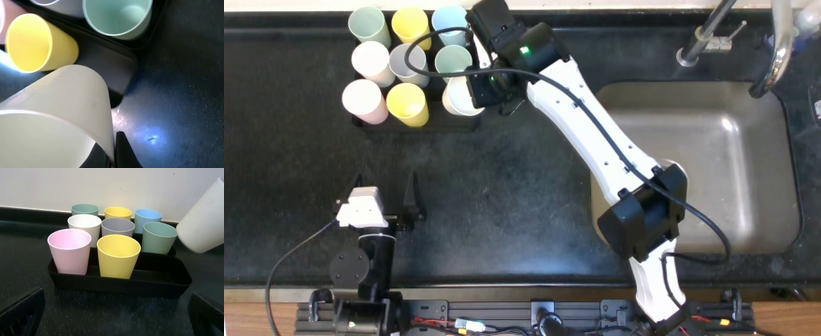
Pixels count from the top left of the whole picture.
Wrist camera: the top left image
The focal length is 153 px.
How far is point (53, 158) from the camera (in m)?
0.103
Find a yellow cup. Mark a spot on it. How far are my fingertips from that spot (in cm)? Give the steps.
Where the fingertips would meet: pixel (112, 139), depth ≈ 9.7 cm
Yellow cup: pixel (33, 42), depth ≈ 23.0 cm
Ahead = object depth - fingertip depth = 23.0 - 9.7 = 13.3 cm
Right of the fingertips ≈ -11.9 cm
Down from the fingertips ≈ -10.0 cm
Distance = √(ahead² + right² + down²) = √(13.3² + (-11.9)² + (-10.0)²) = 20.5 cm
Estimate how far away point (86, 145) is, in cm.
11.2
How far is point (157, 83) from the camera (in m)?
0.237
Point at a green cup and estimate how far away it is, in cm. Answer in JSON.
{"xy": [117, 17], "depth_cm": 23.9}
